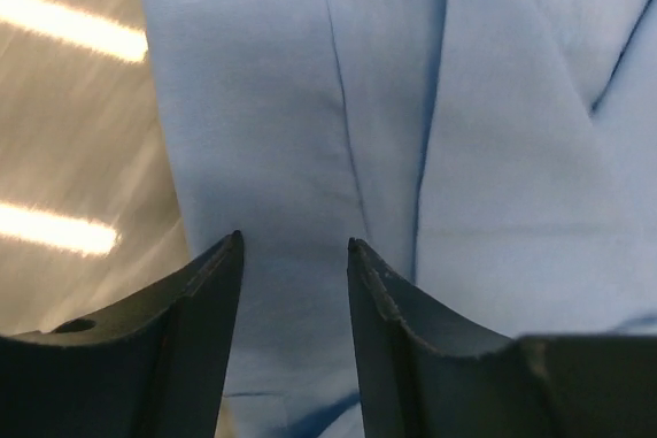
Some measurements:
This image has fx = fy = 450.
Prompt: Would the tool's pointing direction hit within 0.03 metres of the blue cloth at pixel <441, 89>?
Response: Nope.

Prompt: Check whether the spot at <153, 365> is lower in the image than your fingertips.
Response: Yep.

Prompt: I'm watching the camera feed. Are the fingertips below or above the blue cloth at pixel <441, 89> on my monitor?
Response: Below.

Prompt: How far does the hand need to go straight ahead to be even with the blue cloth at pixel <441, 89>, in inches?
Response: 1.7 inches.

